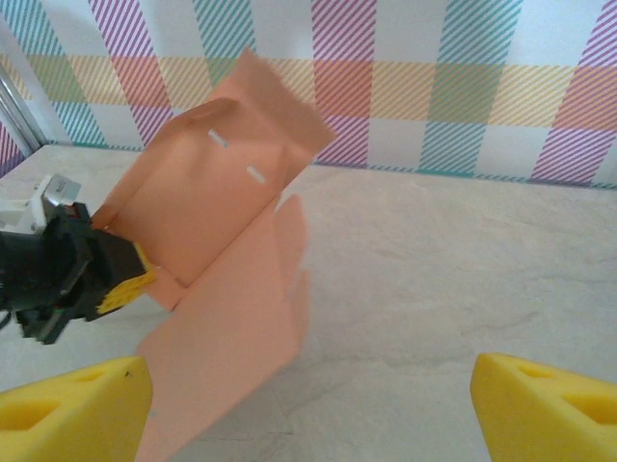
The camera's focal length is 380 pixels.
* **measured distance pixel column 487, row 397 to pixel column 592, row 319 (meters):** 0.428
* **pixel column 39, row 232 depth value (meters):** 0.306
* **measured depth of pixel column 487, row 397 (meters):** 0.086
* **pixel column 382, row 82 z-depth (meters):** 0.559
* **nearest to cam (pixel column 312, row 382|pixel column 74, row 384):** pixel column 74, row 384
* **estimated 3D distance, pixel column 382, row 82 to pixel column 39, row 232 (meters):** 0.473
* **est. distance pixel column 17, row 338 to pixel column 312, row 382 (meters):** 0.347
* **pixel column 17, row 338 depth from viewpoint (meters):** 0.435
